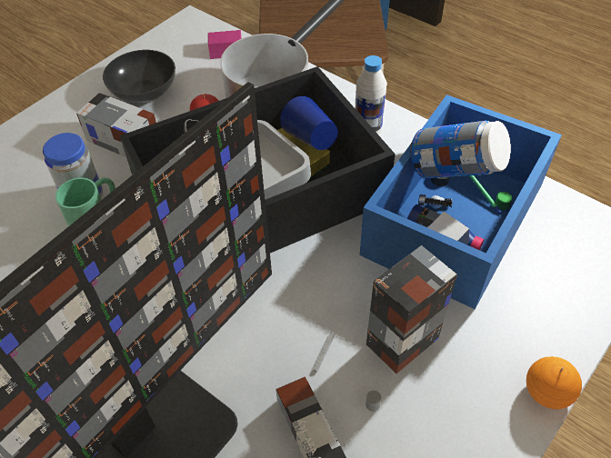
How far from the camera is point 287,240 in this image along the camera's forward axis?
1.074m

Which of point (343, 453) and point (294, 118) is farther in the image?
point (294, 118)

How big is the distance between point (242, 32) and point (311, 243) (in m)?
0.626

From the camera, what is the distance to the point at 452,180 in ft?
3.833

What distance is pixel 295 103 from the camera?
44.83 inches

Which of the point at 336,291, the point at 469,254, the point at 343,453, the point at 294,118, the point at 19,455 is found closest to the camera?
the point at 19,455

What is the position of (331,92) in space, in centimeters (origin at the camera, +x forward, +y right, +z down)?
(115.3, 4.6, -24.2)

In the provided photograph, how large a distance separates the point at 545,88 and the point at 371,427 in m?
2.253

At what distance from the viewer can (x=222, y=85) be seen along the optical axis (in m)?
1.351

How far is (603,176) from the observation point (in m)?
2.440

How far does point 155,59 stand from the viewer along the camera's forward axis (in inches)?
53.61

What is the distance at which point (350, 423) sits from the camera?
891mm

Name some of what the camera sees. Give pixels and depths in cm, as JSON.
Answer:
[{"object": "bowl", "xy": [139, 75], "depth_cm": 136.7}, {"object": "jar", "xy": [69, 159], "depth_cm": 105.1}, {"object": "cylinder", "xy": [504, 200], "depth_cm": 110.8}, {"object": "cup", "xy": [308, 123], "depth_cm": 109.8}]

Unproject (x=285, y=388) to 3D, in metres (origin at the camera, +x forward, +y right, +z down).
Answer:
(0.883, -0.027, 0.217)

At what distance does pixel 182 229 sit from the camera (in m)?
0.685

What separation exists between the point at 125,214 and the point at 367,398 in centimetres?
45.5

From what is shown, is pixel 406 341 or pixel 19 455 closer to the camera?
pixel 19 455

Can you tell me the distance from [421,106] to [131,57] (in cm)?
159.5
